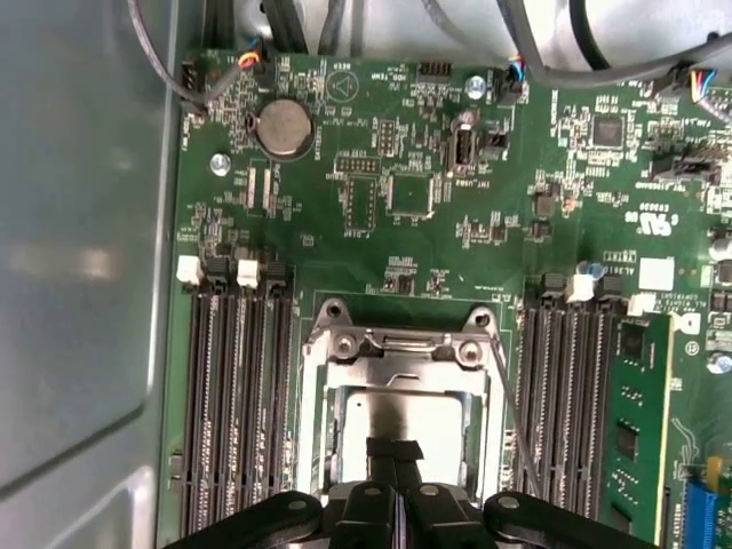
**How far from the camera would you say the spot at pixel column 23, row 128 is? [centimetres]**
Around 9.8 centimetres.

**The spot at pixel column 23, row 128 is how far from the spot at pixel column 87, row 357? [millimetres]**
That's roughly 62 millimetres.

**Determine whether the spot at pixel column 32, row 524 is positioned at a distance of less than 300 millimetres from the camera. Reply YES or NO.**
YES

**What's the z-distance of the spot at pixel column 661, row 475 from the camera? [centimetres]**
Roughly 13.8 centimetres.

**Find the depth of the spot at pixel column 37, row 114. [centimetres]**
I'd estimate 10.2 centimetres.

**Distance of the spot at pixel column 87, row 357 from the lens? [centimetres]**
Depth: 12.6 centimetres.

